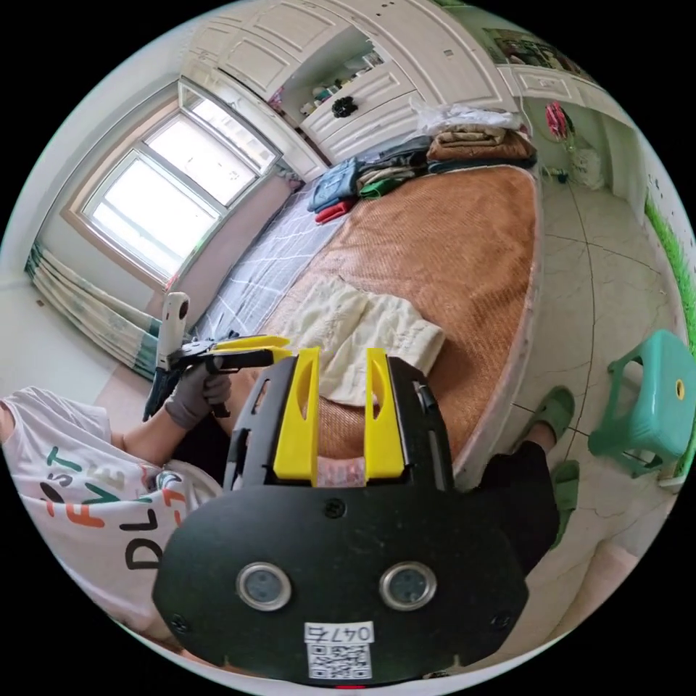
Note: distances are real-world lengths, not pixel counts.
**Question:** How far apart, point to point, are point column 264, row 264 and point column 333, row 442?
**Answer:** 1104 mm

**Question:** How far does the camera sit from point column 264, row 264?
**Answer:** 1046 mm

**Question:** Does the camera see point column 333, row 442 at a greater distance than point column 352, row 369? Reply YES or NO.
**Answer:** NO

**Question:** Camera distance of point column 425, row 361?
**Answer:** 240 mm

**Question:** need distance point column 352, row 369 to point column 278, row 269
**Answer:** 733 mm

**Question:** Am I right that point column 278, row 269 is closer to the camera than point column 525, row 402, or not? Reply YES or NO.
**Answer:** NO

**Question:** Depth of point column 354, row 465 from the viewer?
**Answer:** 190 mm

